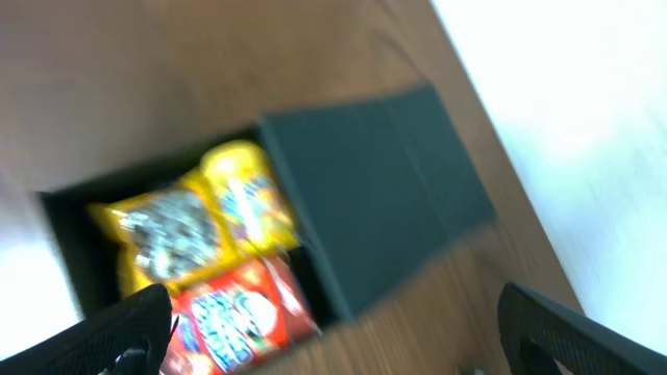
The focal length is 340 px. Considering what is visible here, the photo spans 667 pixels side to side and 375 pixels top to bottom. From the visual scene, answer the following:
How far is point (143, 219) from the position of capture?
29.9 cm

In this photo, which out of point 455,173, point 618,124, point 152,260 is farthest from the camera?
point 455,173

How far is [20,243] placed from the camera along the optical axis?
1.023ft

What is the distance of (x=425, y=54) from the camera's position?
1.473 ft

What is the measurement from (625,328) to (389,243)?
1.048ft

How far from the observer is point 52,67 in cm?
34.5

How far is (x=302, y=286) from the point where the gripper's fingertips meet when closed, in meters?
0.228

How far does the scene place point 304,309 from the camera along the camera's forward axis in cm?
27.7

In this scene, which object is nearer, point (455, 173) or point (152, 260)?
point (152, 260)

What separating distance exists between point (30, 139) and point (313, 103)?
28.8 cm

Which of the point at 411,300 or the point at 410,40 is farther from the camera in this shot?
the point at 410,40

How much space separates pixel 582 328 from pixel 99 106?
0.419m

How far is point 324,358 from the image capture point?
352mm

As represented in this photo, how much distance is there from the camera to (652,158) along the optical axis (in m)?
0.315

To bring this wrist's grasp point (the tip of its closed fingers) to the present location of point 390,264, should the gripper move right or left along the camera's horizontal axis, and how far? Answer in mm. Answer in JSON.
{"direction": "right", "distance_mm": 62}

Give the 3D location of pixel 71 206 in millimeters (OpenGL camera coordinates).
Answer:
(-217, -18, -281)

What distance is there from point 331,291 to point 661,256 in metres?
0.339

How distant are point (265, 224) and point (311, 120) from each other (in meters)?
0.117

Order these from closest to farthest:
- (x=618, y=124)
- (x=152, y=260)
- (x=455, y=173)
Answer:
(x=152, y=260) → (x=618, y=124) → (x=455, y=173)

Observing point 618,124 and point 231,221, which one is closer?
point 231,221

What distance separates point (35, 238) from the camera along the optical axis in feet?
1.033

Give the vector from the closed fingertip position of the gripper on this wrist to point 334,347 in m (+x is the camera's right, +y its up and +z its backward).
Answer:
(0.004, -0.136, -0.261)

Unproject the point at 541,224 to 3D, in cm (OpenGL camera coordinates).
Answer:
(27.8, -5.1, -44.3)

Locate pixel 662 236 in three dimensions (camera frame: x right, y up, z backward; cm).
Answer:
(33.0, -5.1, -33.3)

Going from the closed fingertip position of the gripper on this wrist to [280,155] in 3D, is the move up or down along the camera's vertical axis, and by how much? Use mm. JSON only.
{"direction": "up", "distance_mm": 62}

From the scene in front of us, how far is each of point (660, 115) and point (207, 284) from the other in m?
0.421

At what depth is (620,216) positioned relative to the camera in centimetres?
36.0
